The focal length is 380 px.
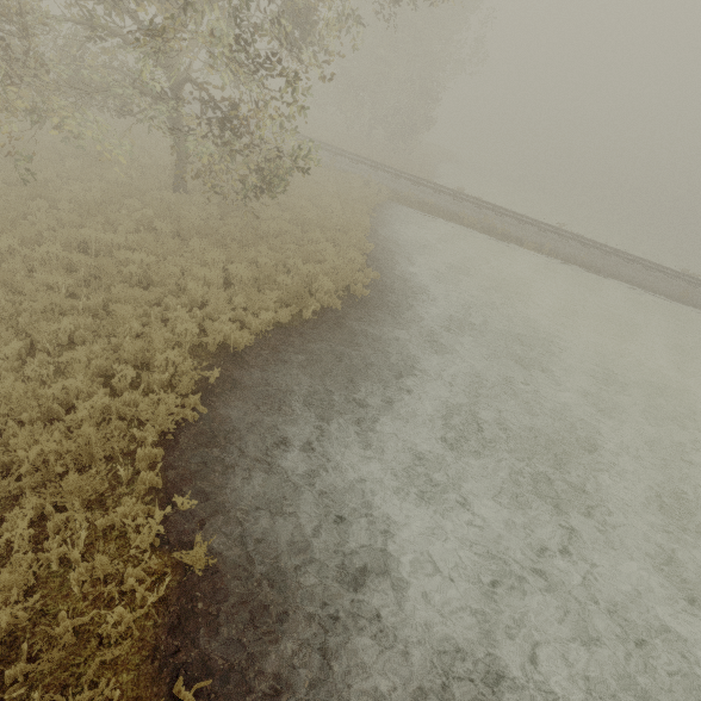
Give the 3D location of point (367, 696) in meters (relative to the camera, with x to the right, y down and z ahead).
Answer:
(0.20, 4.16, 4.56)

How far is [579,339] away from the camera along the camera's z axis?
50.6ft

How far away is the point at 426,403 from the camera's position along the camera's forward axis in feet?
30.1

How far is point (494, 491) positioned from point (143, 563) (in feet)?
20.6

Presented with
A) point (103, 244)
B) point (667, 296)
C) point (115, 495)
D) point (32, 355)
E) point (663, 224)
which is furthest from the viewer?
point (663, 224)

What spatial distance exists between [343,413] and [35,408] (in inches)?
207

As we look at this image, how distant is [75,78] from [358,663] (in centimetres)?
1715

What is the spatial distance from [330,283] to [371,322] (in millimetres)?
1639

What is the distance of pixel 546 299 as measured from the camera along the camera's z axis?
17.9 meters

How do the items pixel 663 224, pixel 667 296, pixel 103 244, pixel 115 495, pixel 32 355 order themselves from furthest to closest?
pixel 663 224
pixel 667 296
pixel 103 244
pixel 32 355
pixel 115 495

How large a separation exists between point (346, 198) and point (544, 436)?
1396cm

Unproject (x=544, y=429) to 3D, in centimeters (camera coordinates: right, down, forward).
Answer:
(494, 203, 988)

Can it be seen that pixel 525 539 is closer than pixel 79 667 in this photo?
No

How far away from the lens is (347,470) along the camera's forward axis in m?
7.02

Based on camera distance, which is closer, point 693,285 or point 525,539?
point 525,539

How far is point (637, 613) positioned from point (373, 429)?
215 inches

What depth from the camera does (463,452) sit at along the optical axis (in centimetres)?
832

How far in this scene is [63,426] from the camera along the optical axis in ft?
18.8

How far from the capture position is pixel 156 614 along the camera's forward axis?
14.6ft

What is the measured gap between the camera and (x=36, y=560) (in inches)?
164

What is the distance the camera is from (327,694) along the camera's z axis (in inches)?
175

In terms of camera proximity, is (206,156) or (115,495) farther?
(206,156)

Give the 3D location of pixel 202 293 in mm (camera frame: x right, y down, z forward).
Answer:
(-3525, -1344, 8957)
